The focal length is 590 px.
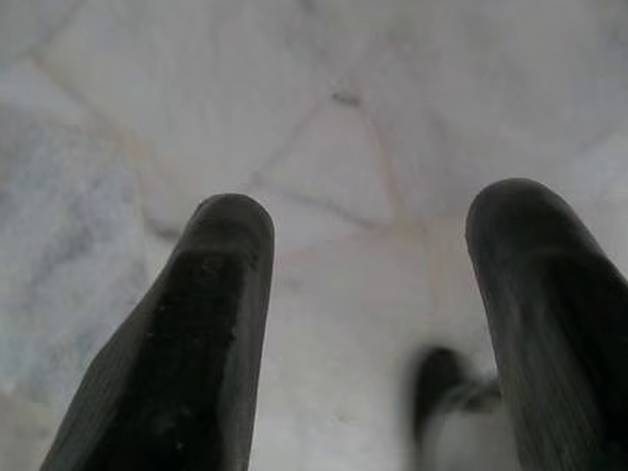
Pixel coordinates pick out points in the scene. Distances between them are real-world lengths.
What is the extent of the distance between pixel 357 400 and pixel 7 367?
1.325 feet

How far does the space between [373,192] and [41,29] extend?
459 mm

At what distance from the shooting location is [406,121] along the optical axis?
666 millimetres

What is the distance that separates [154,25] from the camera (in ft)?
2.31

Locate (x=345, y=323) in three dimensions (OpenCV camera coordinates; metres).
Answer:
(0.036, 0.098, 0.660)

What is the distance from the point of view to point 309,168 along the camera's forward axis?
673 millimetres

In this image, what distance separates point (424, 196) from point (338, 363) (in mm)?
208

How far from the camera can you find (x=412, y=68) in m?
0.67

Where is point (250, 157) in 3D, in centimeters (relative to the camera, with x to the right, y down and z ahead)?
(-7.3, -9.0, 68.1)

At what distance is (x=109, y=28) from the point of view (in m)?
0.71

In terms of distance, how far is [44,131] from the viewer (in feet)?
2.33

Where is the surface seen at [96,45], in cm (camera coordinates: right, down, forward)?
(-26.4, -23.1, 71.0)

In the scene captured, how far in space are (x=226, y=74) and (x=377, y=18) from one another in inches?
7.46

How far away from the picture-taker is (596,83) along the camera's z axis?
65.2 cm

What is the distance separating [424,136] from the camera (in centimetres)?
66.3

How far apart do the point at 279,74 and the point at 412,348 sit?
0.35m

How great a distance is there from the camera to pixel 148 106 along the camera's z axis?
2.284 ft

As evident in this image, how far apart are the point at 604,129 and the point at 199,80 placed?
0.47 m
